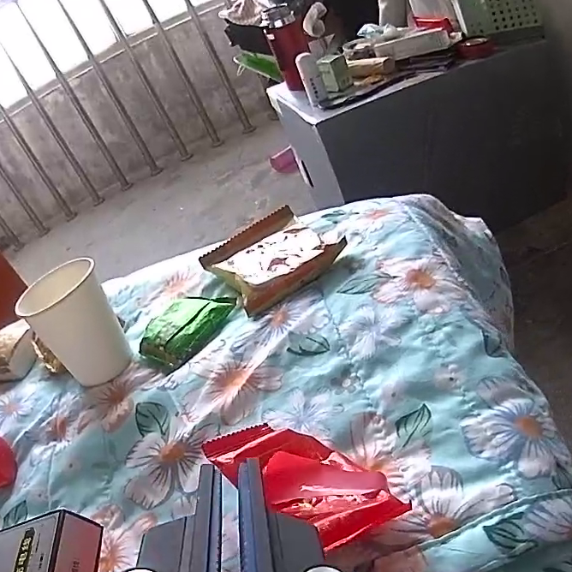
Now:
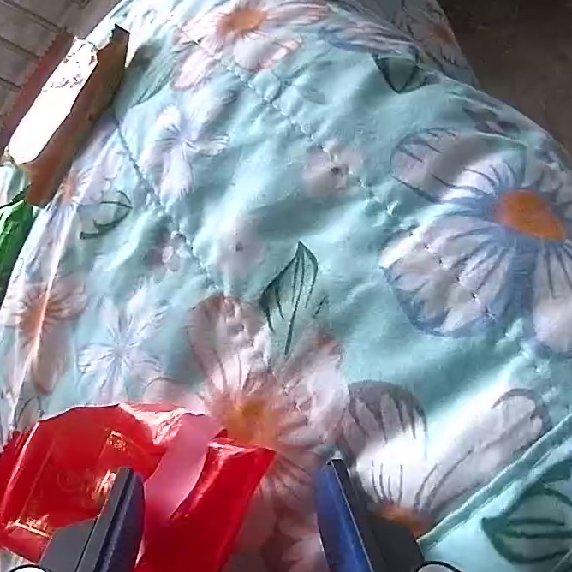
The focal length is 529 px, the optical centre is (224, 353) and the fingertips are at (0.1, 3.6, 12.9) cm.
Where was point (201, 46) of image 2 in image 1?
[395, 281]
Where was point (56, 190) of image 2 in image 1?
[266, 313]
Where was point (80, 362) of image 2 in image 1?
[264, 416]
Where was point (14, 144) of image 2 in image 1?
[235, 266]
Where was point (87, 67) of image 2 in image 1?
[310, 250]
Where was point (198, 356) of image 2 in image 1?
[352, 436]
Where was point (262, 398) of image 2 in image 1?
[383, 462]
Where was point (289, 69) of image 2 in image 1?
[442, 321]
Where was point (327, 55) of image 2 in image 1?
[462, 322]
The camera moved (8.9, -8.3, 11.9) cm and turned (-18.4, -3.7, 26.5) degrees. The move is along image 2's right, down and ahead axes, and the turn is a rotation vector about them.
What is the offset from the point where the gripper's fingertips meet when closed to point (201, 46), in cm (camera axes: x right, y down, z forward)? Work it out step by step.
Match in image 1: (395, 281)
Lens distortion: too large to triangulate
Estimated depth ≈ 18.5 cm
Right of the camera ≈ -0.9 cm
Down from the camera ≈ -12.2 cm
From the fingertips = (right, down, depth) − fingertips = (-0.9, -12.2, 18.5) − (0.1, 3.6, 12.9) = (-1.0, -15.8, 5.6) cm
Between the fingers? no
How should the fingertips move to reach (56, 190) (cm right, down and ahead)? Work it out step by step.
Match in image 1: (266, 313)
Lens distortion: large, but it mostly cancels out here
With the camera's turn undone = (266, 313) rotated by (18.4, 3.7, -26.5) degrees = (239, 112)
Parallax in x = 239 − 56 = 183 px
Pixels from centre = 239 − 224 = 15 px
Depth = (focal length × move right − pixels from centre × move ahead) / parallax = (529 × 8.9 − 15 × 11.9) / 183 = (4708.1 − 178.5) / 183 = 4529.6 / 183 = 24.8 cm
Right of the camera ≈ -8.5 cm
Down from the camera ≈ -8.2 cm
From the fingertips = (right, down, depth) − fingertips = (-8.5, -8.2, 24.8) − (0.1, 3.6, 12.9) = (-8.6, -11.8, 11.9) cm
Between the fingers? no
